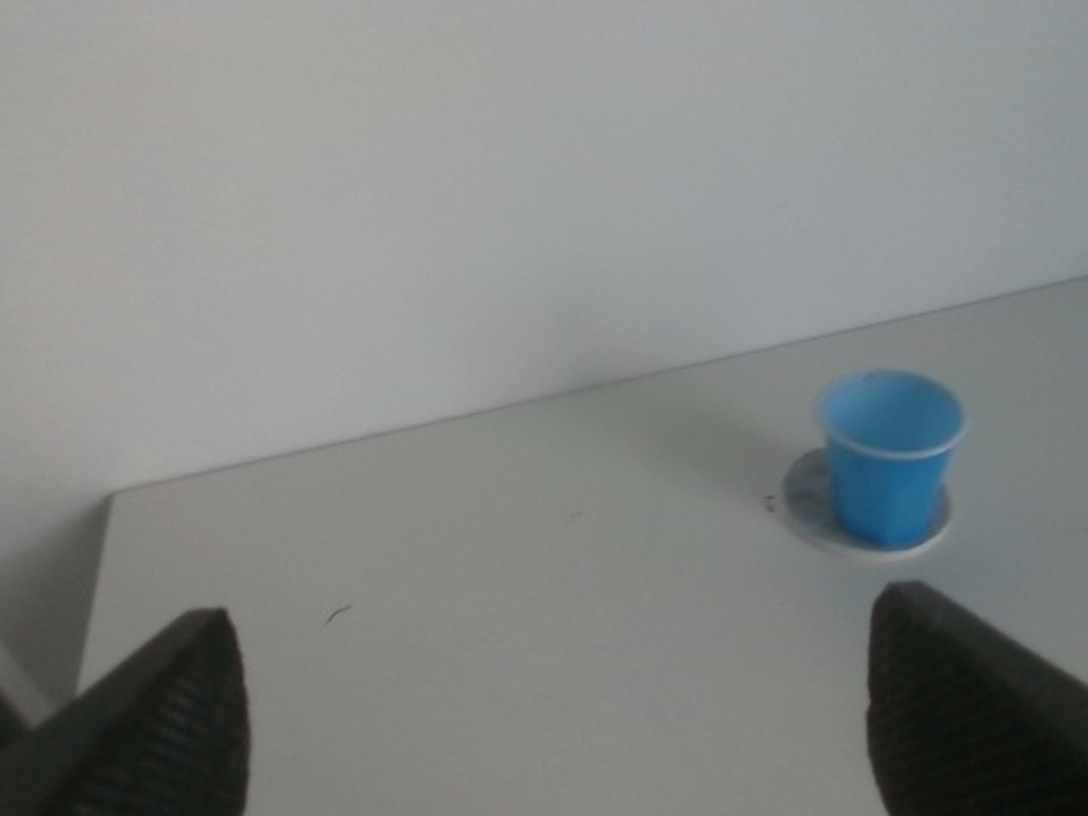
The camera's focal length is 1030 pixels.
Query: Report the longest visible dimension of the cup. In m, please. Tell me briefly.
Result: Judging from the image, the cup is about 0.095m long.
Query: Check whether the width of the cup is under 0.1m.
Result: yes
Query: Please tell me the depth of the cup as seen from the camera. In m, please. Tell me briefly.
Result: The z-distance from the camera to the cup is 0.542m.
